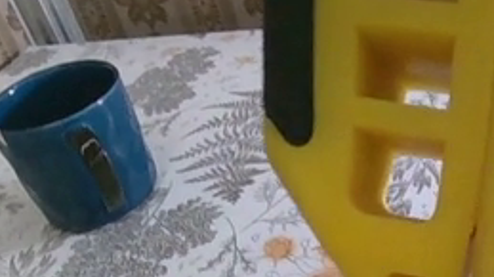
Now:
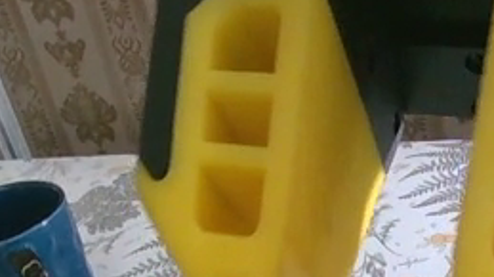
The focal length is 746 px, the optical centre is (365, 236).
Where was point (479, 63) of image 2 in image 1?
moved
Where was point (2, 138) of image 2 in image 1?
[55, 21]
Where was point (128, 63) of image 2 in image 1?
out of view
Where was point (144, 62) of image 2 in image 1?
out of view
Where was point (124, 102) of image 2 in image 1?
out of view
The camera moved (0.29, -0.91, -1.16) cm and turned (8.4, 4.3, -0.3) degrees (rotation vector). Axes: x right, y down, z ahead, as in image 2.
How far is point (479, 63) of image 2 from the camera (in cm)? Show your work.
Same point in image 1: it moved, so can't triangulate
Depth by eye ≈ 15.0 cm
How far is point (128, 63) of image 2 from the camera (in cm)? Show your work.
Same point in image 1: out of view, so can't triangulate
Depth by eye ≈ 76.8 cm
